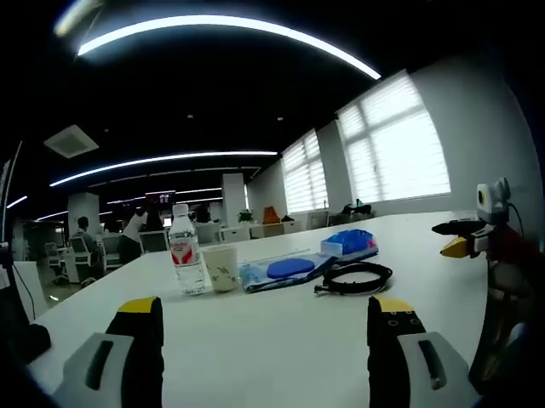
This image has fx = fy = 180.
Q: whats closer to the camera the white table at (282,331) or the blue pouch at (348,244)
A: white table
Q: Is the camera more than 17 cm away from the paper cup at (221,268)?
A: Yes.
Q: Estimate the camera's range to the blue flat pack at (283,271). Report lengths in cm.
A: 36.7
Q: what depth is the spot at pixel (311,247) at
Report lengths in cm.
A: 67.0
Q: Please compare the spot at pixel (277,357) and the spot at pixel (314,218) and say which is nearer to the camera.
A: spot at pixel (277,357)
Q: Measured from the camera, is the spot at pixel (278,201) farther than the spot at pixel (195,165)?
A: Yes.
